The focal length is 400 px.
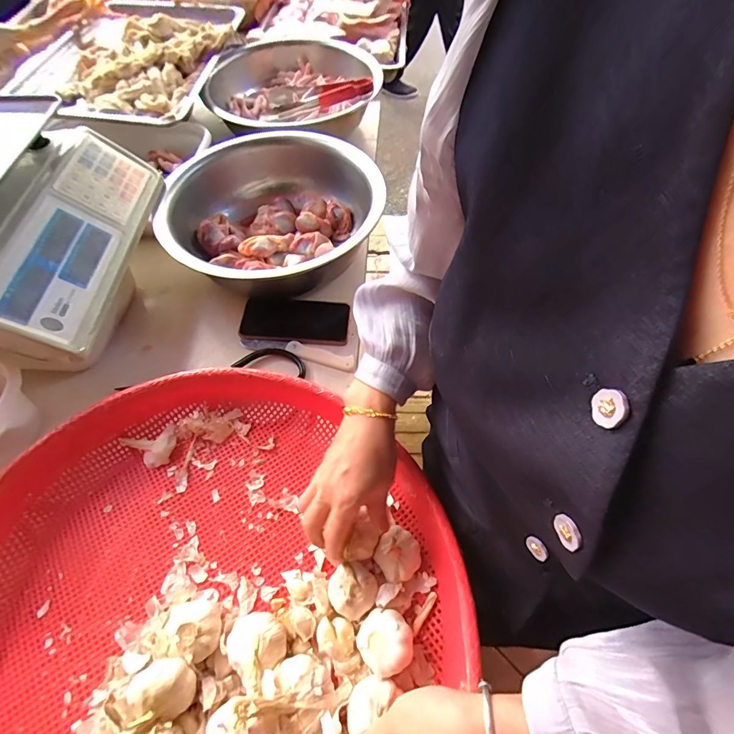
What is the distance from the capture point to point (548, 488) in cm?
20.6

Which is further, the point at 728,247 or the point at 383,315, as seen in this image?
the point at 383,315

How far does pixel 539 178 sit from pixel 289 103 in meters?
0.793

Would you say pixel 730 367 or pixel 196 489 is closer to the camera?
pixel 730 367

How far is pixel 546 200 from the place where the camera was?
182 millimetres

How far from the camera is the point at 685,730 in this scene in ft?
0.712

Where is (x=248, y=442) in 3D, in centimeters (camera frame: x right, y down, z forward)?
(-14.8, 9.5, 49.6)

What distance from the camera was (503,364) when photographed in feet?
0.710

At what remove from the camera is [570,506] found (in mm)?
196

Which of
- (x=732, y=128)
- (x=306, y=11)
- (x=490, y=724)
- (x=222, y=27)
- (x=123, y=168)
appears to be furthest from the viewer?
(x=306, y=11)

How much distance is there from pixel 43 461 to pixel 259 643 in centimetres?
31.3

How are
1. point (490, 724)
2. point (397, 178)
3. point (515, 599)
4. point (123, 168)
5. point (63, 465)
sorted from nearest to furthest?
point (490, 724)
point (515, 599)
point (63, 465)
point (123, 168)
point (397, 178)

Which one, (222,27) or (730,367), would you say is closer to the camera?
(730,367)

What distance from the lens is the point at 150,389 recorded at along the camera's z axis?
469 mm

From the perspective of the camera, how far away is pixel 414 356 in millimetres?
385

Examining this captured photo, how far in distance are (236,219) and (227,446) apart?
43.1 centimetres

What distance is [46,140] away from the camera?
0.528m

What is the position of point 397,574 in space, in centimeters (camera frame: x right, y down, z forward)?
(3.1, 21.1, 40.2)

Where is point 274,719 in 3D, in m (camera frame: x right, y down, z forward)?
(-0.077, 0.295, 0.331)

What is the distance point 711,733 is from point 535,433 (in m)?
0.193

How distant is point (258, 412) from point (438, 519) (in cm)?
26.0

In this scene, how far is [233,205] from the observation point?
69.7 centimetres

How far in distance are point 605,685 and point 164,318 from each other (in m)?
0.667
